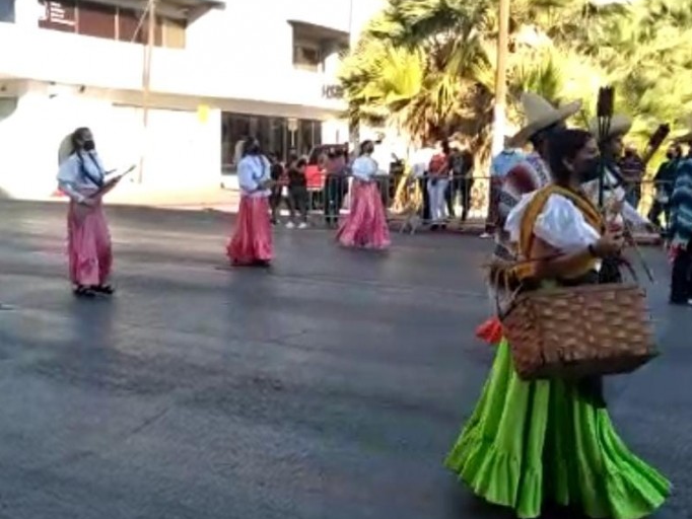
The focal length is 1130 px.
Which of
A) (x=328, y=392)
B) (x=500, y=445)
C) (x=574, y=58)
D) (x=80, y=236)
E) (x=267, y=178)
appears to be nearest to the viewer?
(x=500, y=445)

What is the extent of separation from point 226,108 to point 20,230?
24.0 meters

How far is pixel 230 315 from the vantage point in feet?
32.9

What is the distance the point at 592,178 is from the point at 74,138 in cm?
763

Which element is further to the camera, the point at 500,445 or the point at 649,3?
the point at 649,3

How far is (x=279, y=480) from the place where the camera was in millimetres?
5164

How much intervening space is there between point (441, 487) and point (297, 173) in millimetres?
18286

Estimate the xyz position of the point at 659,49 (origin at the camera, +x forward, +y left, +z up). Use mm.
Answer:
(23991, -6627, 4458)

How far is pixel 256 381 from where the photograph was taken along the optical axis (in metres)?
7.27

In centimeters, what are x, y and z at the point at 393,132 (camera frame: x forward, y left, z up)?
(2409, -101, 272)

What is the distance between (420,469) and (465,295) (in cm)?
652

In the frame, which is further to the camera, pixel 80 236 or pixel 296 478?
pixel 80 236

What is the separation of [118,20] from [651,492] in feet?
123

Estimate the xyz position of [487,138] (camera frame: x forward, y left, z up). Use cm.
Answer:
(2281, -286, 245)

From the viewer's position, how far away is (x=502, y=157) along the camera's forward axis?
57.4ft

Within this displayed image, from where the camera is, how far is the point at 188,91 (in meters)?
40.4

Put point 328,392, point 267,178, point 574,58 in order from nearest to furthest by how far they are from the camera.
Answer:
1. point 328,392
2. point 267,178
3. point 574,58

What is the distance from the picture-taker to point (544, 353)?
420cm

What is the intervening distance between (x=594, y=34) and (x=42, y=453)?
20.0m

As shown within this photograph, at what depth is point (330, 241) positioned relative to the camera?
18798 mm

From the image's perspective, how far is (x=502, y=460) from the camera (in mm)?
4609

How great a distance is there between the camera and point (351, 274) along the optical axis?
1374 centimetres

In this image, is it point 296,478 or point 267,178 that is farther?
point 267,178
